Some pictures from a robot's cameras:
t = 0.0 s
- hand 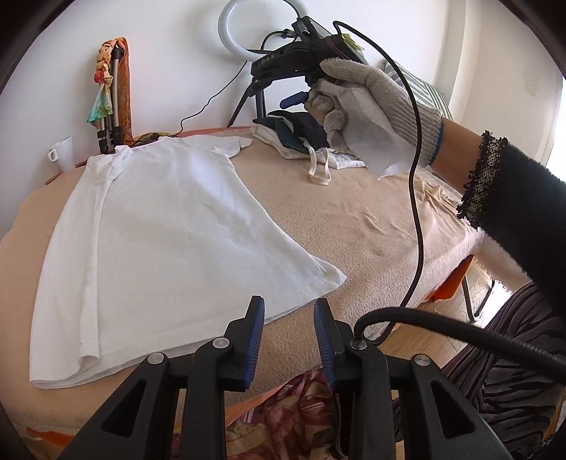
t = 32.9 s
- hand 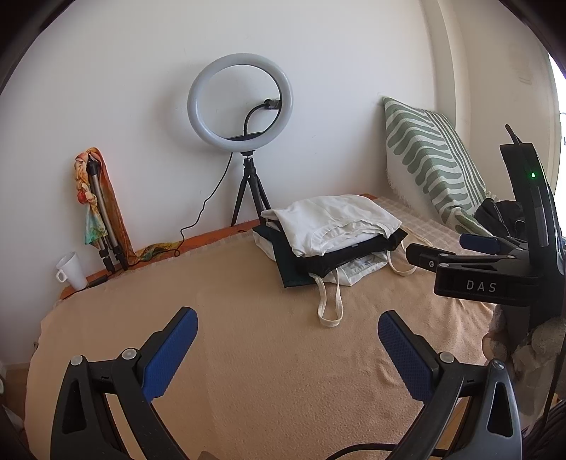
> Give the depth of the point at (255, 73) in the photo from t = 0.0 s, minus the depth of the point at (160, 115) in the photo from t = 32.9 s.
-0.190 metres
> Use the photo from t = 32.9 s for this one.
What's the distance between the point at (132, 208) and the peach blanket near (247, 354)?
approximately 0.479 metres
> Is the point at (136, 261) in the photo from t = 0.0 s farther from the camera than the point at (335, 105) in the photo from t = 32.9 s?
no
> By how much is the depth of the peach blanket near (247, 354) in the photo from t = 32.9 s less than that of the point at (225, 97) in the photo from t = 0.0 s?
0.254 metres
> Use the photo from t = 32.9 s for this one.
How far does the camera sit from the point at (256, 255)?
approximately 0.476 metres
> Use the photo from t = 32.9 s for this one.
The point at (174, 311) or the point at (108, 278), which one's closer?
the point at (174, 311)
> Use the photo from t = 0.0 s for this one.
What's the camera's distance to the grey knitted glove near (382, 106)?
approximately 0.162 metres
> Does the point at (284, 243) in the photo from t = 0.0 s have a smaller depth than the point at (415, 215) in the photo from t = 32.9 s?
yes
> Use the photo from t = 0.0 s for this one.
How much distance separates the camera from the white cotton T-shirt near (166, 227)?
approximately 0.216 metres
